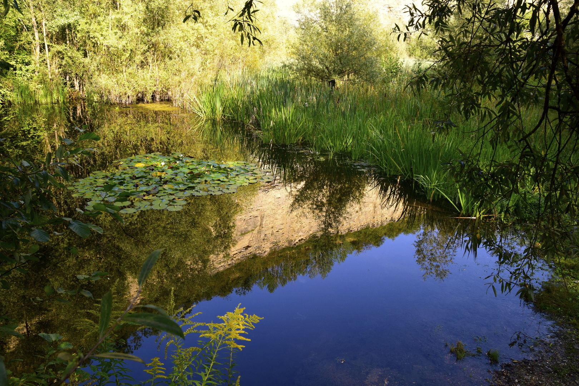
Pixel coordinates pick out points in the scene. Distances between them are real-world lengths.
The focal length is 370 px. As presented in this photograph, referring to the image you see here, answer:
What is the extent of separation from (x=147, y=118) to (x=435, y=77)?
943cm

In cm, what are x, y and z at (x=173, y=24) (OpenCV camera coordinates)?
(-397, -574, 1270)

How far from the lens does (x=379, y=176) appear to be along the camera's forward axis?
5555 mm

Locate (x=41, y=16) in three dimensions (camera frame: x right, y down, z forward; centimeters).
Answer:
(-738, -525, 1105)

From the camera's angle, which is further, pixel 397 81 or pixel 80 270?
pixel 397 81

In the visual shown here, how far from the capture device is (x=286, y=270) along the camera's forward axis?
3.26 m

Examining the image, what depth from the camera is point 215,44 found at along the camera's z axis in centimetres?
1277

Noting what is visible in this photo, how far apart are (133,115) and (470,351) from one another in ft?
34.7

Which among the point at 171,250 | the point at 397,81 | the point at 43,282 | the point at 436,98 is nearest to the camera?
the point at 43,282

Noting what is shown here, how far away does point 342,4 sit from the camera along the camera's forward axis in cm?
1065

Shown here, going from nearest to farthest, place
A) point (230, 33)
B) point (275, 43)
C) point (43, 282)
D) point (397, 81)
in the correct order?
1. point (43, 282)
2. point (397, 81)
3. point (230, 33)
4. point (275, 43)

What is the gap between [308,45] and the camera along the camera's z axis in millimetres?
11188

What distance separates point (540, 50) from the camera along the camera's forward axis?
1529 mm

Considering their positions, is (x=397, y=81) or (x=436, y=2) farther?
(x=397, y=81)

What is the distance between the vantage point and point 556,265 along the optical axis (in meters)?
3.18

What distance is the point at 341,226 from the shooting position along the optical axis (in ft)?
13.5

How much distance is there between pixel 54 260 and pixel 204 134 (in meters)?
5.56

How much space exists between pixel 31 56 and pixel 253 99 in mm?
7389

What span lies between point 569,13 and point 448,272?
2.34 metres

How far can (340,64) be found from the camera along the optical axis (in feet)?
35.3

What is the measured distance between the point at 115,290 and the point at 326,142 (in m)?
4.90

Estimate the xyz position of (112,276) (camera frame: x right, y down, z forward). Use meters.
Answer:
(-1.41, 0.67, 2.96)
